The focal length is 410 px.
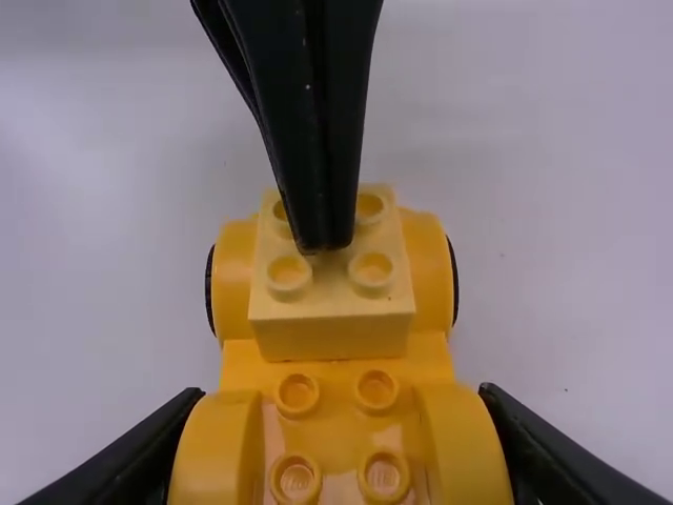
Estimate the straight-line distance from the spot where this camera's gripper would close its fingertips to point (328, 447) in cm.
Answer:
1.6

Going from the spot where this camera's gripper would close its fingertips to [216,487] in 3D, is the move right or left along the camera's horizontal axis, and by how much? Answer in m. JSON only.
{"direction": "left", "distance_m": 0.020}

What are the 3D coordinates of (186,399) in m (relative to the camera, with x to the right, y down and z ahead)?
(-0.031, 0.029, 0.085)

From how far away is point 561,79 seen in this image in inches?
8.10

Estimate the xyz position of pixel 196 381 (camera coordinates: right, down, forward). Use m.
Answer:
(-0.039, 0.034, 0.113)

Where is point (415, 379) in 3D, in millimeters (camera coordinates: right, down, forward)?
(17, 26, 88)

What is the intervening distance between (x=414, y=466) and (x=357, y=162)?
0.188ft

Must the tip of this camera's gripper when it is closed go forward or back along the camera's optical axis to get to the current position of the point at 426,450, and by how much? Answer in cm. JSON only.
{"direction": "back", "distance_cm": 2.0}

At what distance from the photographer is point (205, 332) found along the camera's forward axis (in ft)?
0.40

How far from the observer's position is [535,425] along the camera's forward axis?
0.07m

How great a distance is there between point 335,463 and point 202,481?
0.081 feet

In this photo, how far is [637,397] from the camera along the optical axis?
10.7 centimetres

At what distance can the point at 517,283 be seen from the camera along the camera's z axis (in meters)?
0.13

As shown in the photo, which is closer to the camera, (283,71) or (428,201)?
(283,71)

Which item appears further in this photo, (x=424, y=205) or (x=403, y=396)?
(x=424, y=205)

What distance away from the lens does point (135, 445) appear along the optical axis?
6.6cm

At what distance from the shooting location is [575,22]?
24.5 cm

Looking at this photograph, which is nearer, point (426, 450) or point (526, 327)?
point (426, 450)

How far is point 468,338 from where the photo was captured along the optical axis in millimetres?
119

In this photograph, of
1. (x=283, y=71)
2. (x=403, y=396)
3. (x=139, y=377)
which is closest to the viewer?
(x=283, y=71)

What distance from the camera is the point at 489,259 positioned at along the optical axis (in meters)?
0.14

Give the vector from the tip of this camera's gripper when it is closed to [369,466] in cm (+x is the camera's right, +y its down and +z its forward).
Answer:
(0.5, 0.4, -1.9)

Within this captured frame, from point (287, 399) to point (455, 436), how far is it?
0.03 m

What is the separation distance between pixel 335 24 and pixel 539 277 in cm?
10.3

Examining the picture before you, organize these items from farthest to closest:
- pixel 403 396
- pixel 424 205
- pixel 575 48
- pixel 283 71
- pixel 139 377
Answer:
pixel 575 48 → pixel 424 205 → pixel 139 377 → pixel 403 396 → pixel 283 71

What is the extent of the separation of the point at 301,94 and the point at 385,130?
123 mm

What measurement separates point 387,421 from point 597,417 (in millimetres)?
61
